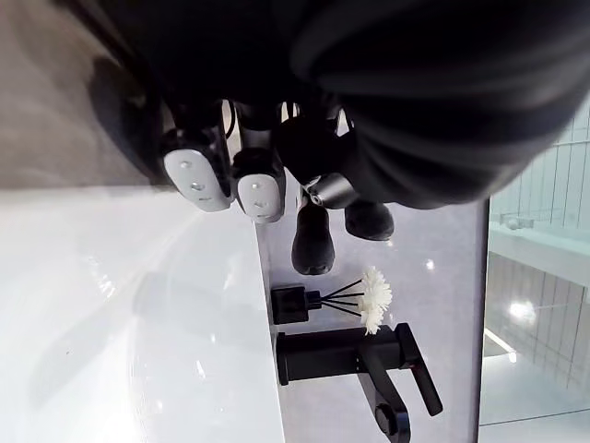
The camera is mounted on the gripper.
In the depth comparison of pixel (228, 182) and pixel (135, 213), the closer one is pixel (228, 182).
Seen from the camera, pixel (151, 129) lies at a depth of 113mm.
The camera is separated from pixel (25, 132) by 74mm.
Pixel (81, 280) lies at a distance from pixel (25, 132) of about 90mm.
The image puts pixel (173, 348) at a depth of 235mm.
